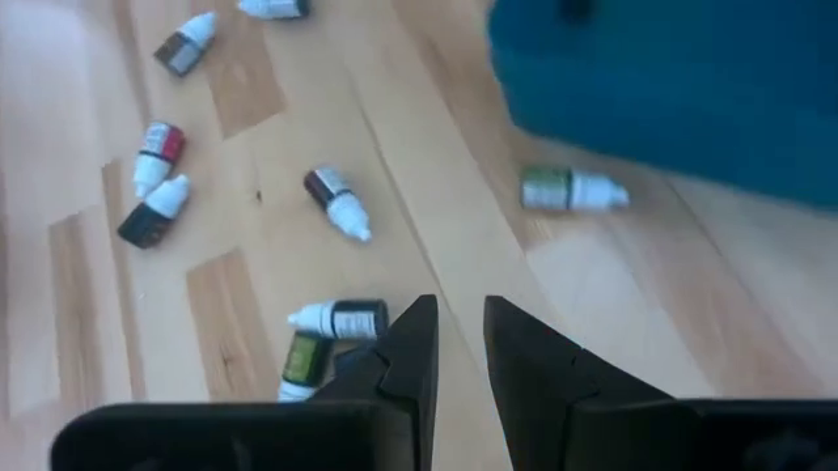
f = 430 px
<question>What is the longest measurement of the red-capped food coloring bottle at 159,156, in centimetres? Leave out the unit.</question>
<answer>4.6</answer>
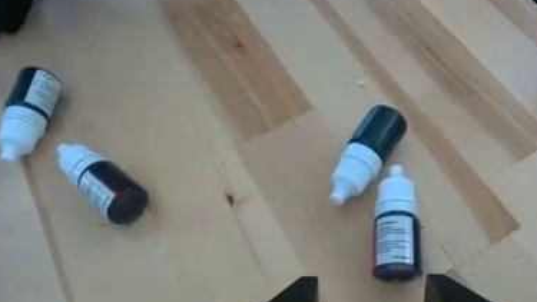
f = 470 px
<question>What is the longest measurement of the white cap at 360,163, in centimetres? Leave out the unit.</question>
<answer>2.6</answer>
